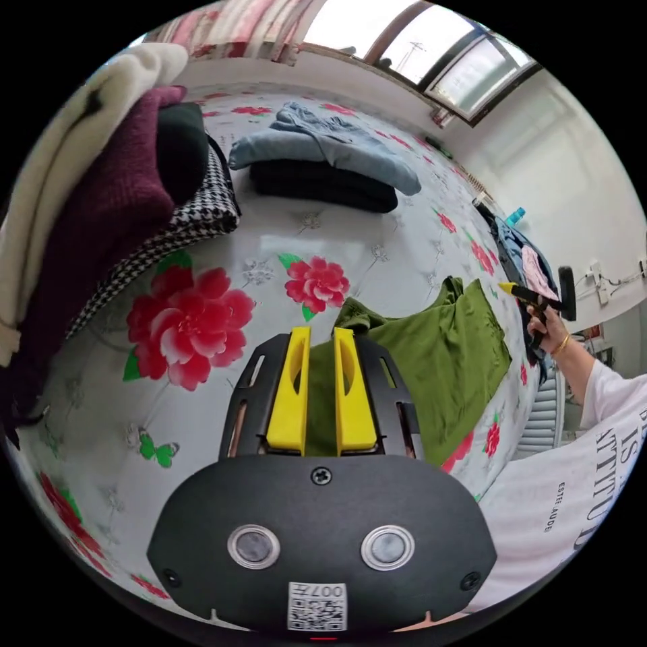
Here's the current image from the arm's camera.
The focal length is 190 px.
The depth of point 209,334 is 16.8 centimeters.
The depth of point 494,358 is 30.8 centimeters.
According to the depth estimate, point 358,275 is 24.6 centimeters from the camera.
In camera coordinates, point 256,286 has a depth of 19.7 centimeters.
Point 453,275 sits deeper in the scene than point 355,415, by 26.6 centimeters.
